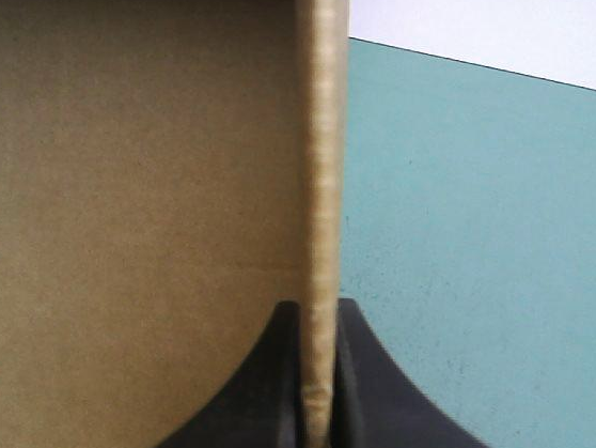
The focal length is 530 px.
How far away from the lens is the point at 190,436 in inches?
2.77

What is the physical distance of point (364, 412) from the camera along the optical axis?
0.251 feet

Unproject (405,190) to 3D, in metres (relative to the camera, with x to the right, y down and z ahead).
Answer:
(0.104, -0.032, 0.509)

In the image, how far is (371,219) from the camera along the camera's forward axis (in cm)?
49.7

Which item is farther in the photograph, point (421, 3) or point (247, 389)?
point (421, 3)

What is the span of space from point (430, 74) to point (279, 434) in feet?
1.81

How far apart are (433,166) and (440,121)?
55 mm

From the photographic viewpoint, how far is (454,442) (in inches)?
2.71

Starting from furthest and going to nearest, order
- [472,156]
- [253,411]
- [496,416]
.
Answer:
[472,156] > [496,416] > [253,411]

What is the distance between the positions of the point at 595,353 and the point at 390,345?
0.17 metres

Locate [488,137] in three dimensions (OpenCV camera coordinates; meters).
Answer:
(0.194, -0.088, 0.533)

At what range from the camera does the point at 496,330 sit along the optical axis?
454 millimetres

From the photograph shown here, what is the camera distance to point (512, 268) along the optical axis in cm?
47.6

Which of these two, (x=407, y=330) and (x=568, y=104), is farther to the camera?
(x=568, y=104)

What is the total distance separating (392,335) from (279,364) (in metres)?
0.38

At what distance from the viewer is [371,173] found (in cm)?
51.7

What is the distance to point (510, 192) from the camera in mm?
506

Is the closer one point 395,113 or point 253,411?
point 253,411

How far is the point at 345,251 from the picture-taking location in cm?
48.4

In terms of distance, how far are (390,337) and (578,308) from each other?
0.545 ft

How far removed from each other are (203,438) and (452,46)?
0.59 meters

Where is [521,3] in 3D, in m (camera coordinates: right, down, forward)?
(0.241, -0.238, 0.559)

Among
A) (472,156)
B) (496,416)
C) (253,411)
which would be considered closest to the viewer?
(253,411)
